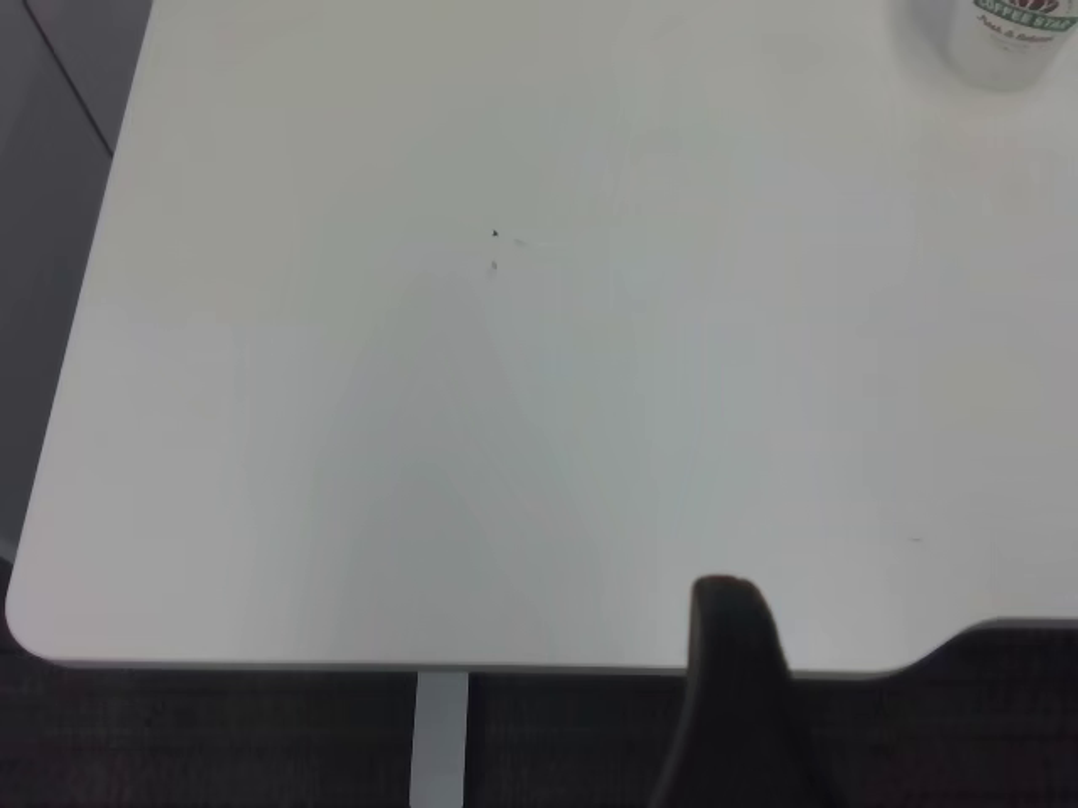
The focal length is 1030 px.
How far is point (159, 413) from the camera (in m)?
0.525
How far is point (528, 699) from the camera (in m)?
1.238
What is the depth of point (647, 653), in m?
0.469
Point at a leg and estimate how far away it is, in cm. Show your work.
Pixel: (442, 741)
Edge pixels: (413, 738), (465, 740)
Apparent span = √((465 - 413)² + (740 - 738)²) = 52 px
Real span ≈ 6.1 cm
Depth = focal length · real span / apparent span = 1030 · 6.1 / 52 = 120.8 cm
